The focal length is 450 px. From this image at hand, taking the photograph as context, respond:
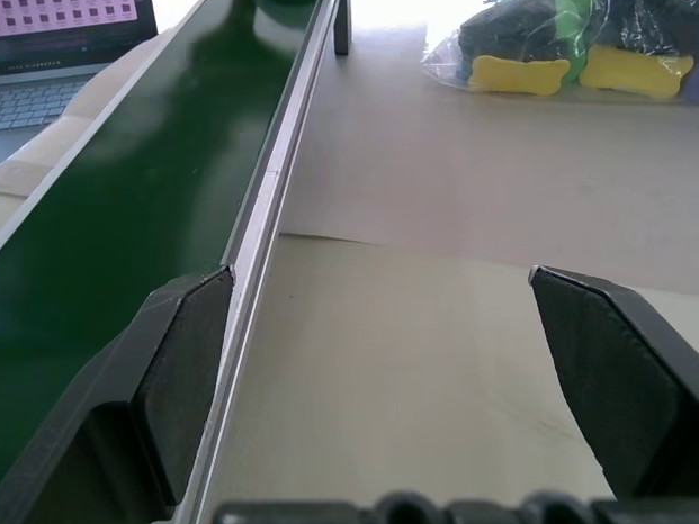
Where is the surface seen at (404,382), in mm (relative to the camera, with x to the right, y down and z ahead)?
(20, 45, 163)

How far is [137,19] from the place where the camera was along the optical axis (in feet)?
1.767

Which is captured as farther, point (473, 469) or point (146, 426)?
point (473, 469)

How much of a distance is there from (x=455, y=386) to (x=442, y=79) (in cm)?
24.8

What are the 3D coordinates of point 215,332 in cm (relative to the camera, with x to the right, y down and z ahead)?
(-2.7, 1.4, 8.9)

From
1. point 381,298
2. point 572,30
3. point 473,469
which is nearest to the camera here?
point 473,469

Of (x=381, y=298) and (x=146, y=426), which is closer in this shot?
(x=146, y=426)

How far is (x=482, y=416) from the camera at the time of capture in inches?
6.01

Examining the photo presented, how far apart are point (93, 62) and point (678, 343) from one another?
0.654m

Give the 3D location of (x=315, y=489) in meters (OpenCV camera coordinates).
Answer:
(-0.011, 0.071, 0.137)

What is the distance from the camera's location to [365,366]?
0.168 m

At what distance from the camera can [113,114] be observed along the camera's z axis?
0.558 feet

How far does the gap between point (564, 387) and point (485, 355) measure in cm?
8.3

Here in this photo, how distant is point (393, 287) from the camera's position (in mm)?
197

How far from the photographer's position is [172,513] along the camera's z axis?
68 millimetres

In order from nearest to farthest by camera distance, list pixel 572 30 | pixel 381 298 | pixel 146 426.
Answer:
1. pixel 146 426
2. pixel 381 298
3. pixel 572 30

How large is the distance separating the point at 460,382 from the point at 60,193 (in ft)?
0.494

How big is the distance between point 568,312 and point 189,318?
0.072m

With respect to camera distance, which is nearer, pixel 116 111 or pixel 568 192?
pixel 116 111

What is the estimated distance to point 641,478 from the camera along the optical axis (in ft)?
0.220

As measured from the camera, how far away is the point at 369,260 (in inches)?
8.18

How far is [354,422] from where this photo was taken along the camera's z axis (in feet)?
0.499

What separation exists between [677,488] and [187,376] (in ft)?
0.248
